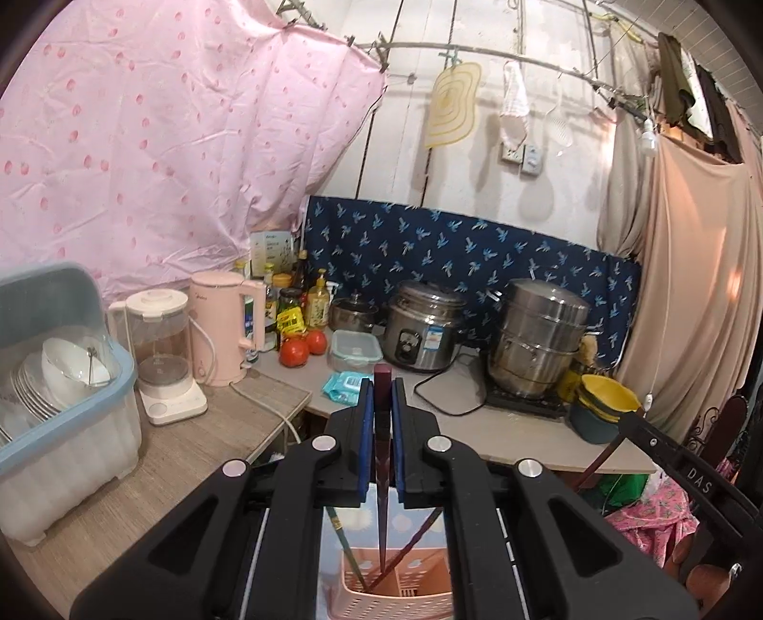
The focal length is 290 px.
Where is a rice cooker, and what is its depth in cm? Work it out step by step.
Pixel: (422, 325)
Endpoints: (412, 369), (432, 285)
Apparent size = sqrt((432 - 412)^2 + (369 - 285)^2) = 86 px
True size ≈ 27.1 cm
Distance from the camera = focal length * true size / apparent size = 290 * 27.1 / 86 = 91.4 cm
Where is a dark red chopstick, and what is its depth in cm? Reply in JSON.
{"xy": [381, 482], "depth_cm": 10.8}
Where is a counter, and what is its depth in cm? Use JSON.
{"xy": [501, 429], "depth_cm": 68.9}
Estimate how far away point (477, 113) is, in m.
1.013
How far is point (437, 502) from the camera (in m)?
0.061
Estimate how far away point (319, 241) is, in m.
1.219
